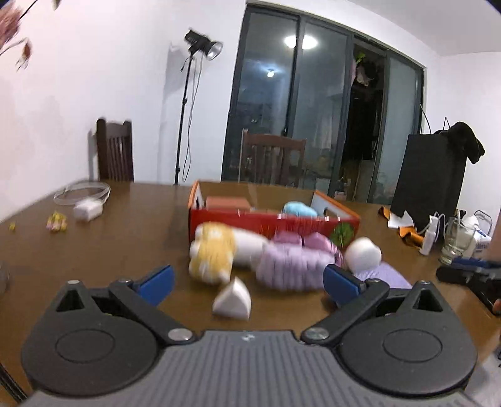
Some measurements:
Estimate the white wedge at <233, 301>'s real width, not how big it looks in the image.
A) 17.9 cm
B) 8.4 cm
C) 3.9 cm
C
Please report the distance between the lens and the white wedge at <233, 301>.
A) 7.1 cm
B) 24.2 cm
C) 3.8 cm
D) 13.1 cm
B
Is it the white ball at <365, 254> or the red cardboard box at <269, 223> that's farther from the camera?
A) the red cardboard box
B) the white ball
A
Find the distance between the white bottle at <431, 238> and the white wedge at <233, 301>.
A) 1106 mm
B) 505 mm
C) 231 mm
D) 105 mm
B
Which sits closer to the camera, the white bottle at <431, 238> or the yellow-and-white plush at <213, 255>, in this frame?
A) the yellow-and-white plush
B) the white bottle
A
